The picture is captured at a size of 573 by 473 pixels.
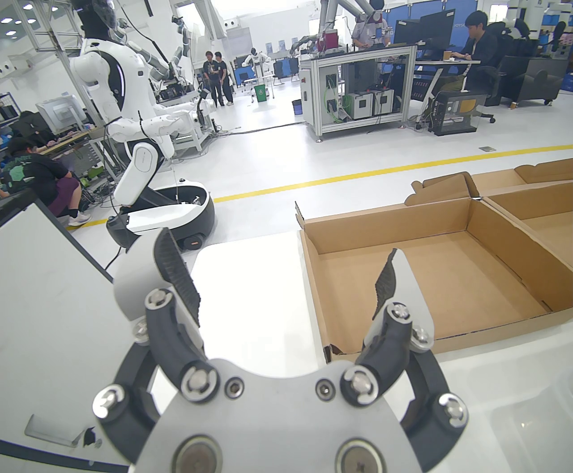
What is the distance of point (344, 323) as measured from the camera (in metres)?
0.30

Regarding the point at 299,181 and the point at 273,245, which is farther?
the point at 299,181

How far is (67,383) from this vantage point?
390 millimetres

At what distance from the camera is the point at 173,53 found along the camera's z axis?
3.93 meters

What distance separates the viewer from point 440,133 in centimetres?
244.0

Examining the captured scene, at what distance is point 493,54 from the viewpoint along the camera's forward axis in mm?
2088

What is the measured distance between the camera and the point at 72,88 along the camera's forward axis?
133.26 inches

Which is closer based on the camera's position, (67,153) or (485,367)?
(485,367)

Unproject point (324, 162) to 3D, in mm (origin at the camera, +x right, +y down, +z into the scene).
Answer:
(506, -855, 2381)

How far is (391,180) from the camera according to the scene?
1.89m

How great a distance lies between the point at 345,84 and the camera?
2.83 meters

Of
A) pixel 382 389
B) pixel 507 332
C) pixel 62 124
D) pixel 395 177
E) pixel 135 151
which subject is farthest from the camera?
pixel 62 124

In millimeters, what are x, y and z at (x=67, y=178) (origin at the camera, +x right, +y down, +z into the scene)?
(-2216, -631, 2096)

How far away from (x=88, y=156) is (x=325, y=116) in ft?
12.09

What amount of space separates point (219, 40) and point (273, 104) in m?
2.08

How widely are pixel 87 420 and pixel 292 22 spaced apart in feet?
21.79

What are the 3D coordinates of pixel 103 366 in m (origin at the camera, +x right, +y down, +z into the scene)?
(-0.412, 0.297, 0.471)

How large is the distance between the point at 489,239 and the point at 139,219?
166.7 centimetres

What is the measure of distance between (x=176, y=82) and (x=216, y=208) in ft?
8.76

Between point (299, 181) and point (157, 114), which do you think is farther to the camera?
point (299, 181)

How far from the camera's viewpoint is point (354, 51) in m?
2.41

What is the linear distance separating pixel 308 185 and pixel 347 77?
1.88 meters

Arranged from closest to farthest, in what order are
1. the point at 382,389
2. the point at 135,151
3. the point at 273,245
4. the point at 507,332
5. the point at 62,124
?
1. the point at 382,389
2. the point at 507,332
3. the point at 273,245
4. the point at 135,151
5. the point at 62,124
